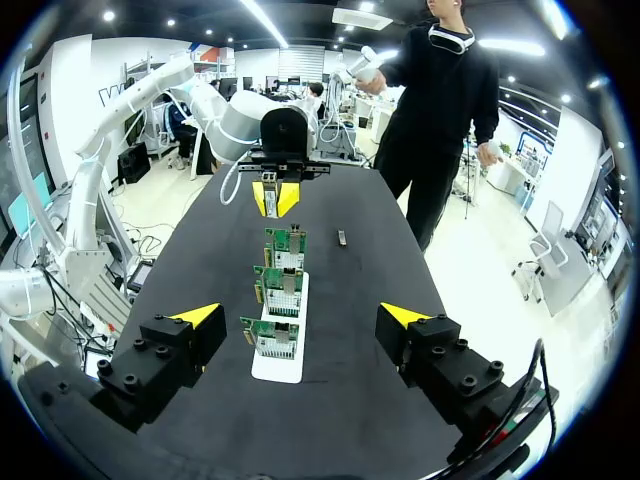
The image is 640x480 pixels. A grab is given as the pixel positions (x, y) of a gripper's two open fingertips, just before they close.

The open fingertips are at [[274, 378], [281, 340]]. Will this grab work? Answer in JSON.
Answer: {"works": false, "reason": "misses"}

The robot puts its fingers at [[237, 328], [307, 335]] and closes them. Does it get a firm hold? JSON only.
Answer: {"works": true}

